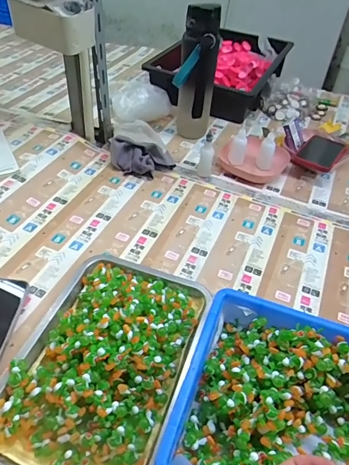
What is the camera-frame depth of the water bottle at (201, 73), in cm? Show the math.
Edges: (205, 3), (189, 139)
Physical size parallel to the image plane ≈ 29.2 cm
Size in the image = √((205 - 189)² + (139 - 3)²) = 137 px
Focal length ≈ 370 px
Depth = focal length × physical size / size in the image = 370 × 29.2 / 137 = 78.9 cm
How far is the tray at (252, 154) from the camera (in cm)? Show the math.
Edges: (222, 147), (282, 172)
Physical size parallel to the image plane ≈ 14.0 cm
Size in the image = √((282 - 222)² + (172 - 147)²) = 65 px
Depth = focal length × physical size / size in the image = 370 × 14.0 / 65 = 79.7 cm
